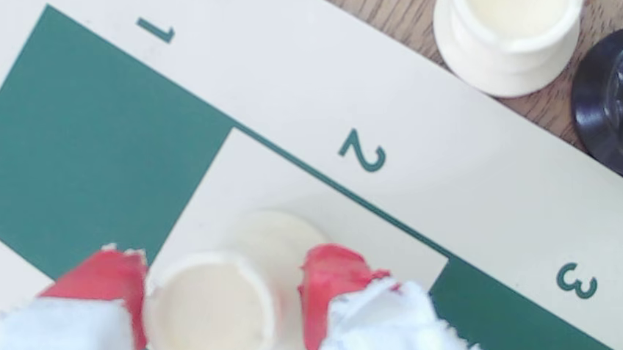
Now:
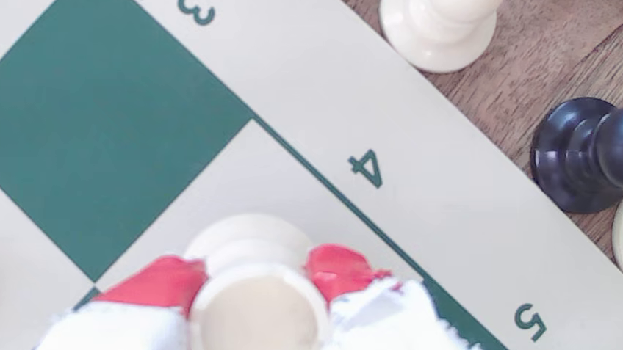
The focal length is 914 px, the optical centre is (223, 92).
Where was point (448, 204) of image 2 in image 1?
out of view
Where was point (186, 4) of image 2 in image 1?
[565, 281]
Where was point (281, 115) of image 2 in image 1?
out of view
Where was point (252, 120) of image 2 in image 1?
out of view
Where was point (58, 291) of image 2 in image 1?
out of view
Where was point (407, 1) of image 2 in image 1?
out of view
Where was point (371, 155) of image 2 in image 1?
out of view
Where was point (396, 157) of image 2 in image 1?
out of view
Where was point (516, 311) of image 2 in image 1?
out of view
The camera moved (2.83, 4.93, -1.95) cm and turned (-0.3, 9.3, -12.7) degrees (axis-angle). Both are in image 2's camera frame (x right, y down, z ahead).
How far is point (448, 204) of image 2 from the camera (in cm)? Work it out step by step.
Match in image 1: out of view, so can't triangulate
Depth by eye ≈ 14.0 cm
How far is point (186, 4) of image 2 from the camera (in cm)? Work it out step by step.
Match in image 1: (565, 281)
Lens distortion: too large to triangulate
Depth by eye ≈ 14.7 cm
